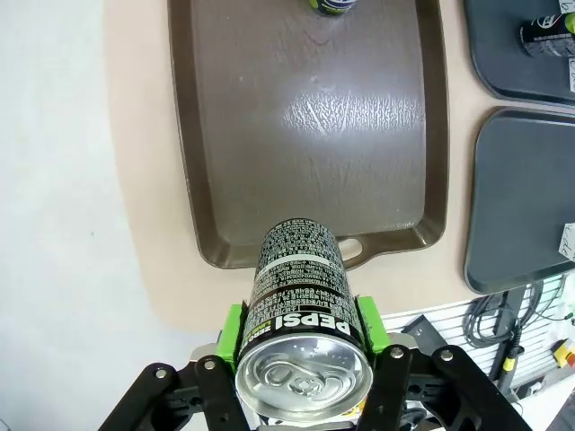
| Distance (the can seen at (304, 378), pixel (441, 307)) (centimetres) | 62 |
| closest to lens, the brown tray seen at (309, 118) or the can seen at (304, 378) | can |
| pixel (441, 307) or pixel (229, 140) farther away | pixel (441, 307) |
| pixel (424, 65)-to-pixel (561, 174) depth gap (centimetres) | 5 |
